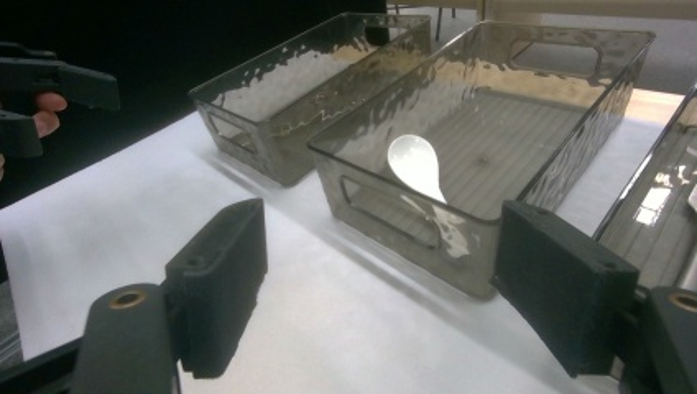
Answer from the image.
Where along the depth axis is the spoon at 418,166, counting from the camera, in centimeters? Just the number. 31.3
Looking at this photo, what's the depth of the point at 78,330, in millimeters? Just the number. 275
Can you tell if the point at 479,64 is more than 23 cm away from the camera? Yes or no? Yes.
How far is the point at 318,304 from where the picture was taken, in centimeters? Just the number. 25.1
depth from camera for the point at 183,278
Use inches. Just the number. 2.4
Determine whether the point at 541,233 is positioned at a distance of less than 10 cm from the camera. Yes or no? Yes.
